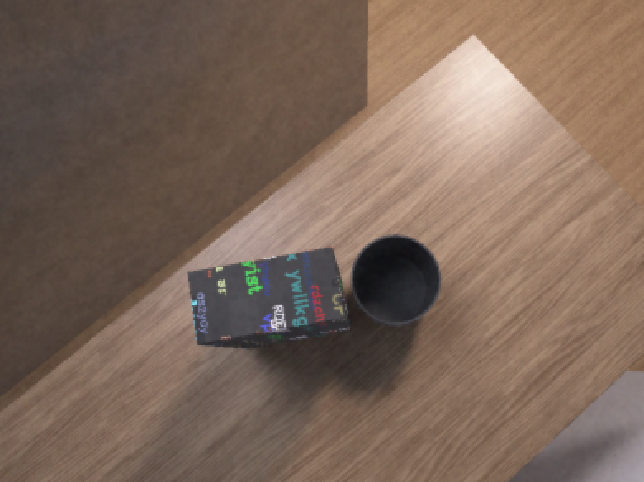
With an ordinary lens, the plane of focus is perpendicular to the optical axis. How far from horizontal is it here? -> 13 degrees.
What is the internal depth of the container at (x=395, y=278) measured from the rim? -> 9.9 centimetres.
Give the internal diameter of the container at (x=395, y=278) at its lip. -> 11.3 centimetres.
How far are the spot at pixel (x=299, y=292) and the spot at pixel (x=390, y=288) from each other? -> 27.0 centimetres.
